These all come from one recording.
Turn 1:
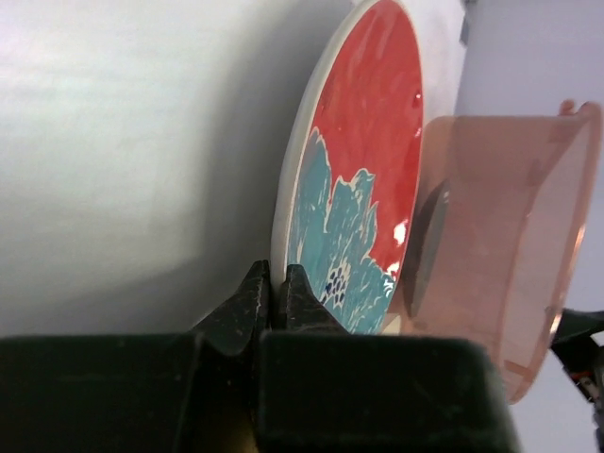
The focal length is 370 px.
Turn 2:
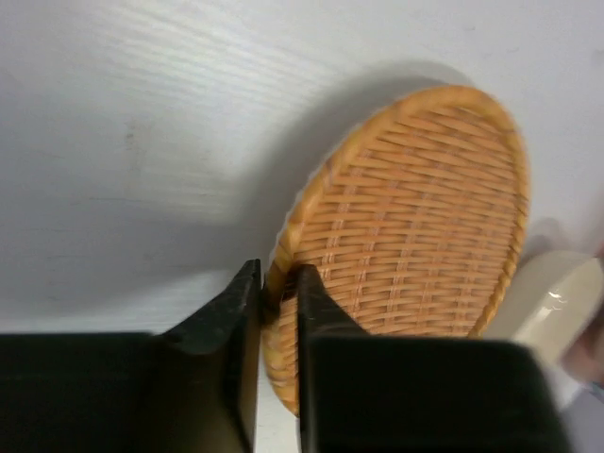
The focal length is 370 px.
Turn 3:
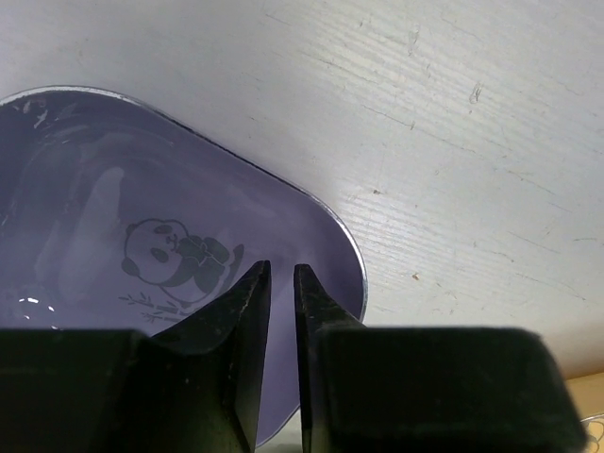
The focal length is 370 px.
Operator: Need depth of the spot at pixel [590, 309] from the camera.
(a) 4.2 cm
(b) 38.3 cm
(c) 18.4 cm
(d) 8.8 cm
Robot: c
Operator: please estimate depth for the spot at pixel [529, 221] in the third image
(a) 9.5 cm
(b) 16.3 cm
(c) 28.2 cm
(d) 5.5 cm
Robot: b
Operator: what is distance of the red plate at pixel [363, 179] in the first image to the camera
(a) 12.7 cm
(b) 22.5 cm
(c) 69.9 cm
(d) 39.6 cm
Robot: b
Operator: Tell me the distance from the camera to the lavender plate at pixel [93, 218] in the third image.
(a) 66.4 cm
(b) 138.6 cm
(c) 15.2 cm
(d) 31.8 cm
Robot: c
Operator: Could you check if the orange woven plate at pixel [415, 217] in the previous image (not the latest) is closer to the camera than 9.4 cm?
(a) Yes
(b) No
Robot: b
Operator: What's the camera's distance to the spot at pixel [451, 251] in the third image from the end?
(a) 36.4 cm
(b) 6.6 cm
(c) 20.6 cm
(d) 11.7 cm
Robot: a
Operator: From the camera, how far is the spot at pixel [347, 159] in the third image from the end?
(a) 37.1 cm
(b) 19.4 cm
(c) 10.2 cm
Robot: b
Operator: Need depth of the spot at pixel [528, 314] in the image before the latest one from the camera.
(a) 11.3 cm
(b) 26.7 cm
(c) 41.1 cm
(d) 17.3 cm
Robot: b
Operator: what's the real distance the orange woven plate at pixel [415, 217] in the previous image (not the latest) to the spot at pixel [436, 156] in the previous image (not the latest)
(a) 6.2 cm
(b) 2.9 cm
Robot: b
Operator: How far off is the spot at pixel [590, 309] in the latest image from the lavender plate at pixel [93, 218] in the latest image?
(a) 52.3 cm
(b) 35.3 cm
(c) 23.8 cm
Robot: c
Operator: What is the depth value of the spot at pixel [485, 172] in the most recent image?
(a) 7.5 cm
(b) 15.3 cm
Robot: b
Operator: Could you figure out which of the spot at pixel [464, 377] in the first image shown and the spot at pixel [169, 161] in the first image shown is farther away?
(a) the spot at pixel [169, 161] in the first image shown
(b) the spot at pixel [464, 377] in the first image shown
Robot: a
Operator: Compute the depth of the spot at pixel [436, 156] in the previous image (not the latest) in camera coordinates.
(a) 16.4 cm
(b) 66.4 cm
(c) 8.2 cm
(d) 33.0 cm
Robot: a
